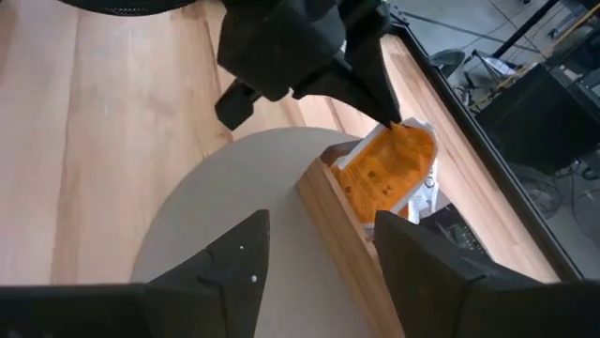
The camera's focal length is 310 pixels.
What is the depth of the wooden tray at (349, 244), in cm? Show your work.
Physical size ≈ 13.9 cm
Edge pixels: (324, 151), (362, 311)
Apparent size = √((362 - 324)² + (311 - 151)²) = 164 px
Distance = focal length · physical size / apparent size = 310 · 13.9 / 164 = 26.3 cm
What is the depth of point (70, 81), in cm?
27.3
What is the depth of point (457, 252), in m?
0.074
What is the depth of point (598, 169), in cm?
213.3
